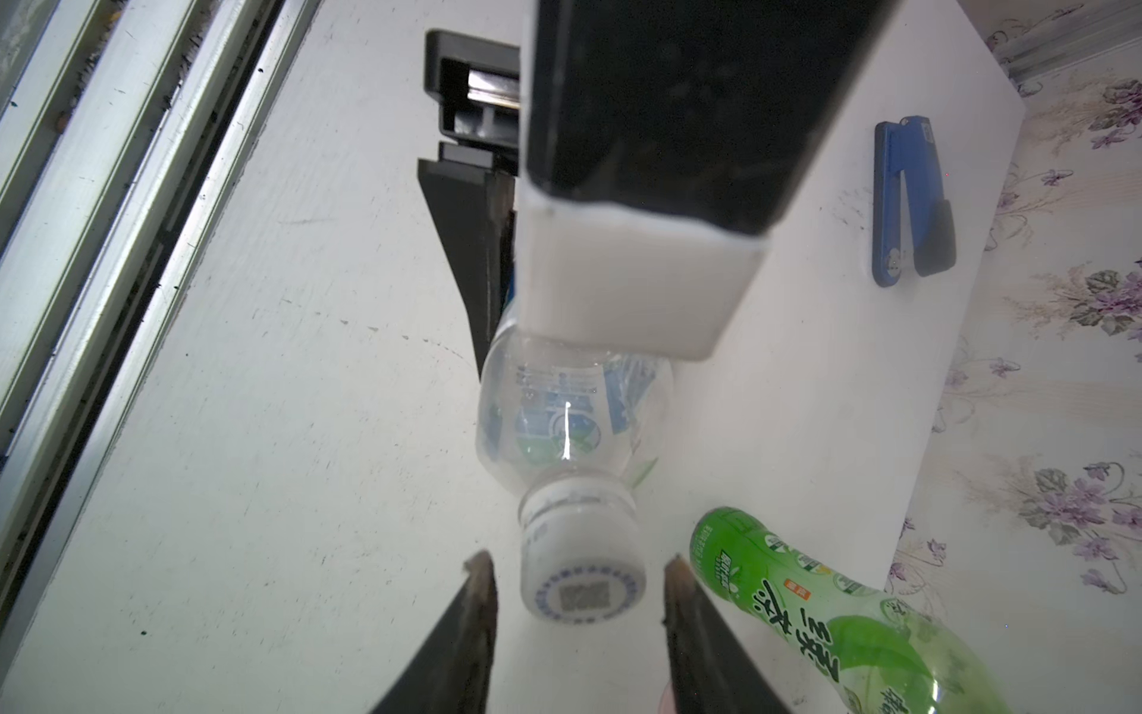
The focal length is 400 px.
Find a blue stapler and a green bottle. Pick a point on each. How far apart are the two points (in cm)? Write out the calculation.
Blue stapler: pixel (906, 142), depth ≈ 39.7 cm
Green bottle: pixel (894, 660), depth ≈ 21.6 cm
Difference in the image plane ≈ 38.5 cm
Depth difference = 39.7 - 21.6 = 18.1 cm
Distance = sqrt(difference in the image plane^2 + depth difference^2) = sqrt(38.5^2 + 18.1^2) = 42.5 cm
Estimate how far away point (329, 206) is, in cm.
23.6
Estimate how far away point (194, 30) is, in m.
0.210
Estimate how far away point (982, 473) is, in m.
0.467
